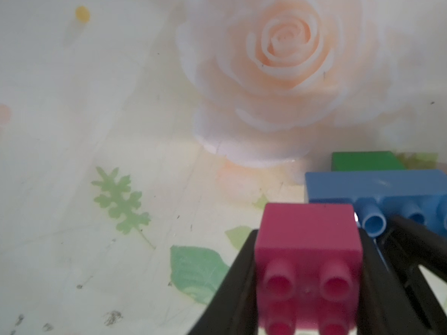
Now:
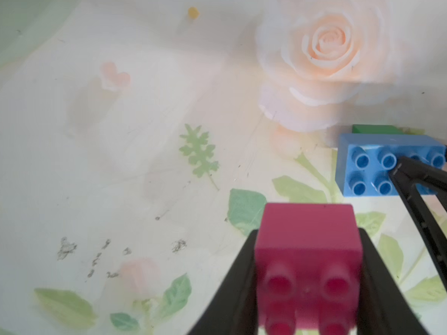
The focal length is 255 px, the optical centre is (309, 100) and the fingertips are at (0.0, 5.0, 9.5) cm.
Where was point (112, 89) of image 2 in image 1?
out of view
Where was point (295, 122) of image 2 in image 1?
[249, 155]
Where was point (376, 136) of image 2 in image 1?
[360, 178]
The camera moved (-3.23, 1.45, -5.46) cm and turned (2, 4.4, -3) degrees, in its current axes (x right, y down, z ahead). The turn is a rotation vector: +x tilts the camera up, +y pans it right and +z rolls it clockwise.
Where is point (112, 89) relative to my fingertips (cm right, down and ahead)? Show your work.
Match in image 1: out of view, so can't triangulate
Depth by eye ~ 15.9 cm
Right of the camera = (x - centre x) * depth / focal length = (112 - 309) * 15.9 / 255 = -12.3 cm
Down from the camera = (y - centre y) * depth / focal length = (89 - 100) * 15.9 / 255 = -0.7 cm
Offset = (right, down, depth) - fingertips = (-12.3, -0.7, 15.9) - (0.0, 5.0, 9.5) = (-12.3, -5.7, 6.4) cm
Between the fingers? no
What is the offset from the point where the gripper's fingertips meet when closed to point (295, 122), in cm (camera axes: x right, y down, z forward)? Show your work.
Match in image 1: (249, 155)
Lens distortion: small
Corrected for the turn = (249, 155) rotated by (-2, -4.4, 3) degrees = (224, 162)
Disparity in x = 224 - 295 = -71 px
Pixels from centre = 224 - 309 = -85 px
Depth = (focal length * move right - pixels from centre * move ahead) / disparity = (255 * (-3.23) - (-85) * (-5.46)) / (-71) = (-823.65 - 464.1) / (-71) = -1287.75 / (-71) = 18.1 cm
Right of the camera ~ -1.0 cm
Down from the camera ~ 1.4 cm
Offset = (right, down, depth) - fingertips = (-1.0, 1.4, 18.1) - (0.0, 5.0, 9.5) = (-1.0, -3.6, 8.6) cm
Between the fingers? no
